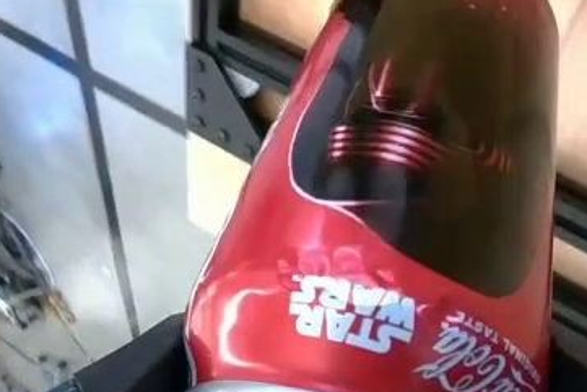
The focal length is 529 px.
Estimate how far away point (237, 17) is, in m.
0.294
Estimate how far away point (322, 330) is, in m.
0.071
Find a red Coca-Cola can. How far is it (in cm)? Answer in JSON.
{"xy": [392, 235], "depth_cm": 7.5}
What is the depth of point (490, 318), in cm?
7.3
